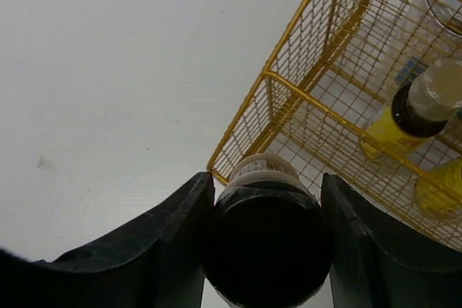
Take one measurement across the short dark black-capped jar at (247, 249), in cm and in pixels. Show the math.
Physical span ≈ 4.0 cm
Edge pixels: (207, 278), (317, 199)
Apparent span = √((317 - 207)² + (278 - 199)²) = 135 px
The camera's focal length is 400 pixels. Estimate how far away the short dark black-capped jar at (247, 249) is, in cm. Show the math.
Depth = focal length · physical span / apparent span = 400 · 4.0 / 135 = 11.9 cm
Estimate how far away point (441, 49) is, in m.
0.247
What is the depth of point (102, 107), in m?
0.412
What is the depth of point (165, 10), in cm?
44.0
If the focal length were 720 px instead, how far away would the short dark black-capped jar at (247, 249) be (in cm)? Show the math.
Depth = focal length · physical span / apparent span = 720 · 4.0 / 135 = 21.3 cm
